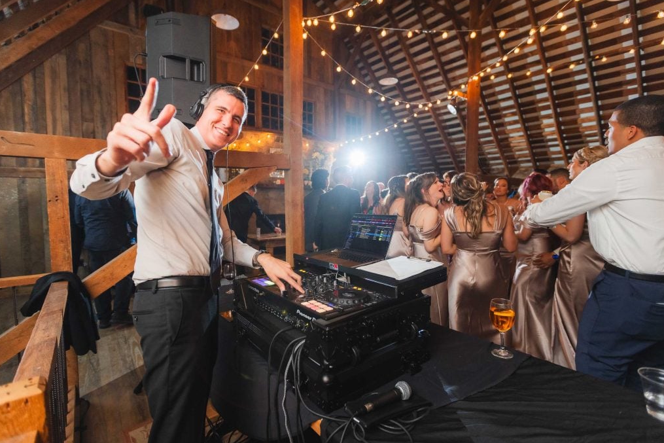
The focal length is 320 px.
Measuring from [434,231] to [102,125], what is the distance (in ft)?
21.6

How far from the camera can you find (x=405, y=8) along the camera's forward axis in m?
8.54

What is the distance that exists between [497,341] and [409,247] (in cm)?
109

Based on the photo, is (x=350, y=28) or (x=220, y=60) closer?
(x=220, y=60)

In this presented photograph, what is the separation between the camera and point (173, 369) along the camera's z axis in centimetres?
115

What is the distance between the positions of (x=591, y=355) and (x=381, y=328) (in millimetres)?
1361

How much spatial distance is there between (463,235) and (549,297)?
3.29 feet

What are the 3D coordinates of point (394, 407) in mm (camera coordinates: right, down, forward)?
(175, 519, 901)

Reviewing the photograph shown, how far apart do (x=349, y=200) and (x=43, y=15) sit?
3.77 metres

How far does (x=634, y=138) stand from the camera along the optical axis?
64.9 inches

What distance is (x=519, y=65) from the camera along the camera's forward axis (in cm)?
790

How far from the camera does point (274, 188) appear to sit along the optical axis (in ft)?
25.5

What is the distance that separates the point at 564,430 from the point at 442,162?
11.4 m

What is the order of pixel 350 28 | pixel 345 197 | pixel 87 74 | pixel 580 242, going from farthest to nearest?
pixel 350 28 → pixel 87 74 → pixel 345 197 → pixel 580 242

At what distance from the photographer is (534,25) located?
7102 mm

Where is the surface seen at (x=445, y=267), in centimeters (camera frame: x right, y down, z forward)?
(45, 18, 127)

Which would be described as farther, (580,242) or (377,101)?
(377,101)

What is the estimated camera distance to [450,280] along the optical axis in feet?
8.97

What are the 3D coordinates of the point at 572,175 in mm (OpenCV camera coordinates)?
(1752, -338, 2353)

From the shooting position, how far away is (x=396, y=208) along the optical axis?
3196 mm

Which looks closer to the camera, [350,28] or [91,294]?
[91,294]

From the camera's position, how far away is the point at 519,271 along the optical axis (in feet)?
9.26

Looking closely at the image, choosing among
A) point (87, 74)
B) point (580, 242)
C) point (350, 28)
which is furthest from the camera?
point (350, 28)
